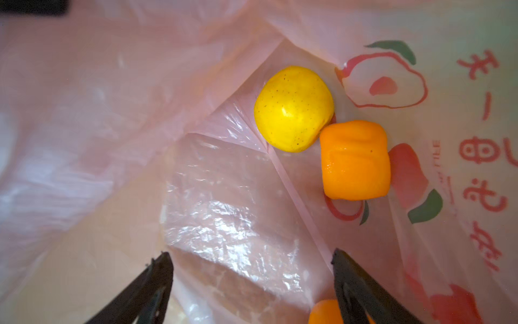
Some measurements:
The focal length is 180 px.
the on-screen vertical direction for getting the yellow fruit at pixel (x=293, y=108) to the orange fruit at pixel (x=322, y=312) is down
From the camera's view, the yellow fruit at pixel (x=293, y=108) is located, with respect to the hand, on the right.
The correct sideways move for the gripper to avoid the orange fruit at pixel (x=322, y=312) is to the left.
